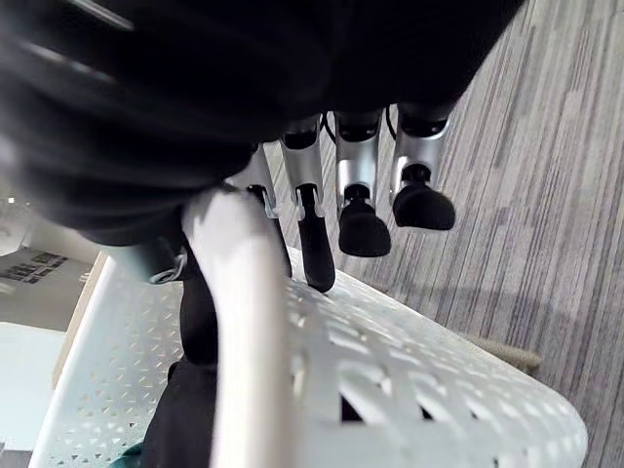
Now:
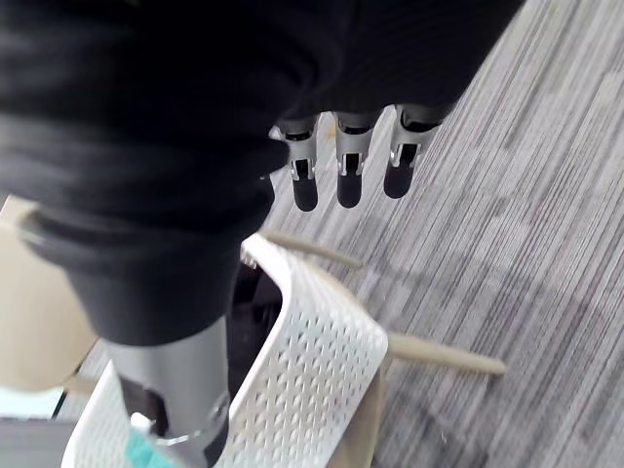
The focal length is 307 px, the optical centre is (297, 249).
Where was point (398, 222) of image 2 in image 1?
[414, 246]
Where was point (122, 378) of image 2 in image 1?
moved
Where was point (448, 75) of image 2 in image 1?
on the gripper
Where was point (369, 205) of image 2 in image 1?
hidden
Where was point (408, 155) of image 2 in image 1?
moved
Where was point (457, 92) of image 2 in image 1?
on the gripper
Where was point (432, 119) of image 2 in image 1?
on the gripper
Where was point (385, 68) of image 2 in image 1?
on the gripper
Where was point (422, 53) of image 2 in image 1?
on the gripper
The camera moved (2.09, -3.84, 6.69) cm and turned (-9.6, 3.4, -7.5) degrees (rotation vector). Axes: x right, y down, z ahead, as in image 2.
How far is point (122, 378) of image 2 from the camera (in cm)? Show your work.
In image 1: it moved, so can't triangulate
Depth by eye ≈ 6.9 cm
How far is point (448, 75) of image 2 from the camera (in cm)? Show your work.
In image 1: it moves with the camera, so can't triangulate
Depth by eye ≈ 7.6 cm
